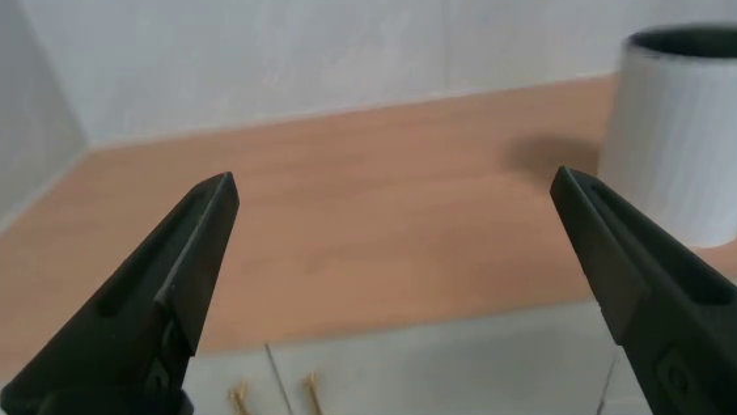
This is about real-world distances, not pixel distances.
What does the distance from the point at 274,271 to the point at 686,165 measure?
433 mm

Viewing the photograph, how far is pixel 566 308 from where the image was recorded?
414 millimetres

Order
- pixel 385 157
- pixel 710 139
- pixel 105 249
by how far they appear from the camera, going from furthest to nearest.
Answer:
1. pixel 385 157
2. pixel 105 249
3. pixel 710 139

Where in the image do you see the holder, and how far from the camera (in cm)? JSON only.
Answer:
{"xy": [694, 132], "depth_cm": 38.0}

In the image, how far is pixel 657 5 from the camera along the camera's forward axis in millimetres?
875

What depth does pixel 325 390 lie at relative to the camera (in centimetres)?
45.9

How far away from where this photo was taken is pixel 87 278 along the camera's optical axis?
51.5 cm

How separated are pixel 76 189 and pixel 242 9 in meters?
0.437

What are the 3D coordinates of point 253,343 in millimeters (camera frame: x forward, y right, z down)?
(403, -110, 130)

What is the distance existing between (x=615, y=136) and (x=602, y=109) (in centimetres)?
38.5

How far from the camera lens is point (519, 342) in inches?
17.77

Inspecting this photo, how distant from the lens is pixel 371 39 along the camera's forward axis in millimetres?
840

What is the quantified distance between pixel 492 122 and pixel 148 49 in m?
0.664

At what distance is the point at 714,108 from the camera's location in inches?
14.32

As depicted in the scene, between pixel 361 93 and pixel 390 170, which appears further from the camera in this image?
pixel 361 93

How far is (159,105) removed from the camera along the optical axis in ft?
2.818

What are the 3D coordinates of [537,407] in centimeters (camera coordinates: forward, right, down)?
(54.5, 21.6, 25.7)

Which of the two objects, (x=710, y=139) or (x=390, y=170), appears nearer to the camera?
(x=710, y=139)
